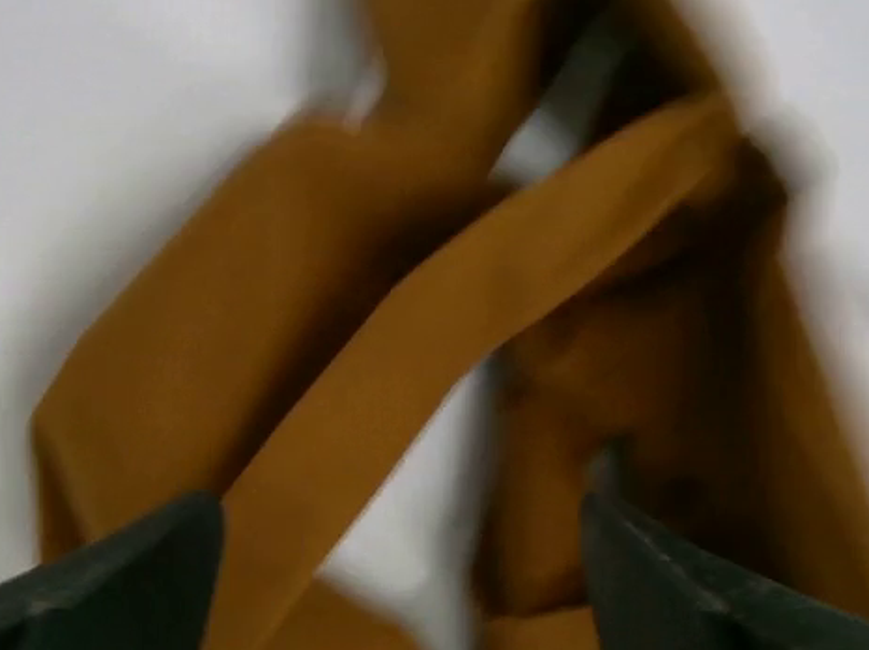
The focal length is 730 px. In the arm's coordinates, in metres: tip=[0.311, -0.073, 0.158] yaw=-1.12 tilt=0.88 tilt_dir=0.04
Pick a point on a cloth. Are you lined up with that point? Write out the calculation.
Cloth: pixel (277, 357)
Where the gripper would land if lowered straight down: (283, 449)
Gap right in the picture ~ 0.008 m
Gap up in the picture ~ 0.028 m
Picture right, in the arm's axes = (cos(yaw), sin(yaw)) = (cos(-1.12), sin(-1.12)) = (0.436, -0.900)
Picture up, in the arm's axes = (-sin(yaw), cos(yaw)) = (0.900, 0.436)
Move = gap right * picture right + gap up * picture up = 0.008 * (0.436, -0.900) + 0.028 * (0.900, 0.436) = (0.029, 0.005) m
Target = tip + move = (0.311, -0.073) + (0.029, 0.005) = (0.340, -0.068) m
Length of the move = sqrt(0.029**2 + 0.005**2) = 0.029 m
Lined up (within 0.02 m)? 0.029 >= 0.02, so no
